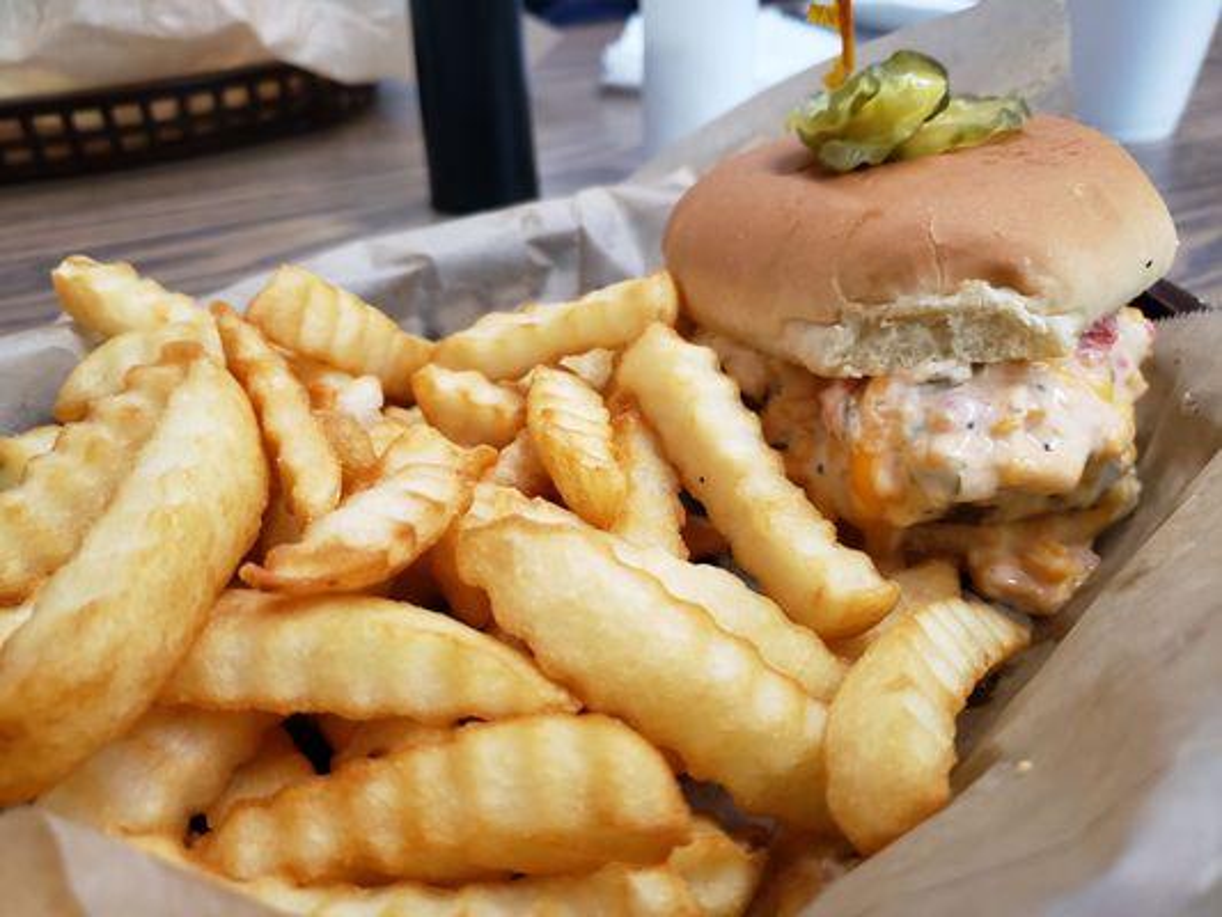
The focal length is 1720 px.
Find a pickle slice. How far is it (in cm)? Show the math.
Position in the image: (872, 111)
Endpoints: (808, 145), (945, 72)
Apparent size = sqrt((945 - 808)**2 + (145 - 72)**2) = 155 px
Physical size ~ 3.4 cm
Depth = focal length * physical size / apparent size = 1720 * 3.4 / 155 = 37.7 cm
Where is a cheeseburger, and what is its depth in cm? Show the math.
Position in the image: (941, 338)
Endpoints: (711, 173), (1133, 484)
Apparent size = sqrt((1133 - 711)**2 + (484 - 173)**2) = 524 px
Physical size ~ 11.1 cm
Depth = focal length * physical size / apparent size = 1720 * 11.1 / 524 = 36.4 cm
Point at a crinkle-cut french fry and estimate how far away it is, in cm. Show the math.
Position in the image: (468, 808)
Endpoints: (202, 844), (675, 785)
Apparent size = sqrt((675 - 202)**2 + (844 - 785)**2) = 477 px
Physical size ~ 7.9 cm
Depth = focal length * physical size / apparent size = 1720 * 7.9 / 477 = 28.5 cm
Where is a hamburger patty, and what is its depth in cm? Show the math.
Position in the image: (966, 434)
Endpoints: (787, 461), (1131, 406)
Apparent size = sqrt((1131 - 787)**2 + (461 - 406)**2) = 348 px
Physical size ~ 7.2 cm
Depth = focal length * physical size / apparent size = 1720 * 7.2 / 348 = 35.6 cm
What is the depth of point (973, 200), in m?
0.359
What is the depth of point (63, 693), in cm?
27.8
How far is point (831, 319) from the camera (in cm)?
36.9
